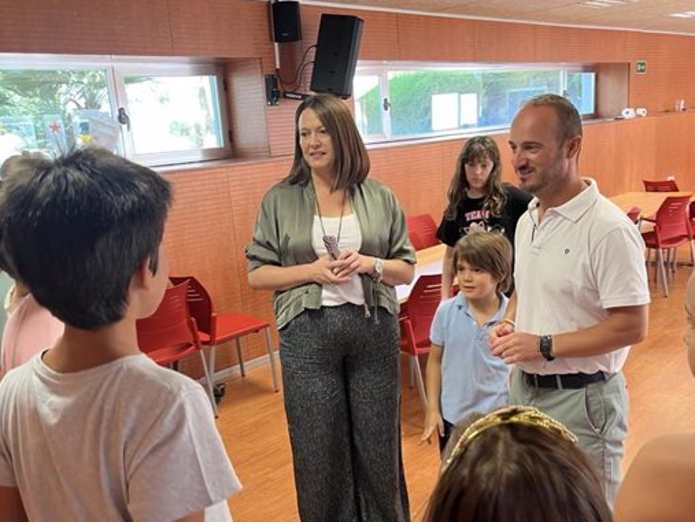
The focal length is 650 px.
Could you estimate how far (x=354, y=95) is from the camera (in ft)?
19.3

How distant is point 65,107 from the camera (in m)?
4.23

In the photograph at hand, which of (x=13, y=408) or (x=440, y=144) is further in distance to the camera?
(x=440, y=144)

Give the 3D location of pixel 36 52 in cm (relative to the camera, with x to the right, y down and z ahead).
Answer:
(-181, -121, 381)

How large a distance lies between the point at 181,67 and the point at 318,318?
3.21 metres

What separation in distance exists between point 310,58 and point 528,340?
396 centimetres

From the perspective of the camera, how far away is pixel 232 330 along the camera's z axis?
166 inches

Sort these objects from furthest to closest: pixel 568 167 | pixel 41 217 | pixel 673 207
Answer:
pixel 673 207 → pixel 568 167 → pixel 41 217

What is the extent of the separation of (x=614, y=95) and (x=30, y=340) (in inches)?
381

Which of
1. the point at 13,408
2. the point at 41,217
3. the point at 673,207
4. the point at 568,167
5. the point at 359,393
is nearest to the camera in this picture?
the point at 41,217

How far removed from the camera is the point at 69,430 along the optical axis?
0.90 metres

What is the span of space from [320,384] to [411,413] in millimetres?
1853

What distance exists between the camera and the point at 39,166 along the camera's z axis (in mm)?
863

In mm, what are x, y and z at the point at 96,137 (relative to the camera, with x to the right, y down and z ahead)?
(-1653, -810, 4299)

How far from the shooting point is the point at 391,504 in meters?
2.47

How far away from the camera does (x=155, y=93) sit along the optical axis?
4698mm

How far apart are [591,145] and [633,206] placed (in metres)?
2.00

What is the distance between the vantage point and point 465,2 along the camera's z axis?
5955mm

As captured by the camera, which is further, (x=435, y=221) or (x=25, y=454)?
(x=435, y=221)

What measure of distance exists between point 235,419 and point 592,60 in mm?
7350

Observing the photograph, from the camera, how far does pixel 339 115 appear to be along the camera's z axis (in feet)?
7.33

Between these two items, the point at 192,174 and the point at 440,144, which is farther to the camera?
the point at 440,144

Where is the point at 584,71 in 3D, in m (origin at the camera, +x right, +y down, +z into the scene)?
(3.41, -2.71, 9.52)
